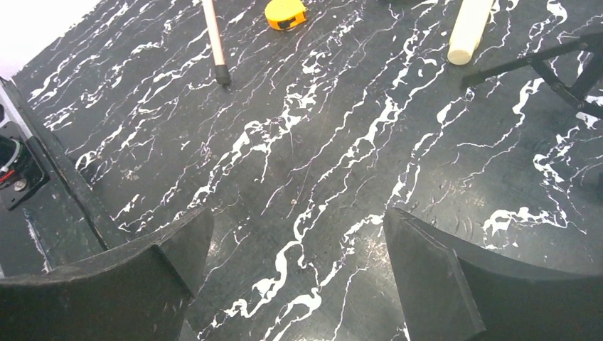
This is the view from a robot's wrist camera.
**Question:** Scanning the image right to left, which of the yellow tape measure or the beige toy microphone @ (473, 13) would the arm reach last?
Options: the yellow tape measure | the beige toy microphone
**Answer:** the yellow tape measure

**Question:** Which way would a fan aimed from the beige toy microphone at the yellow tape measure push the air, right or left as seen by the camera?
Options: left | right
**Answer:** left

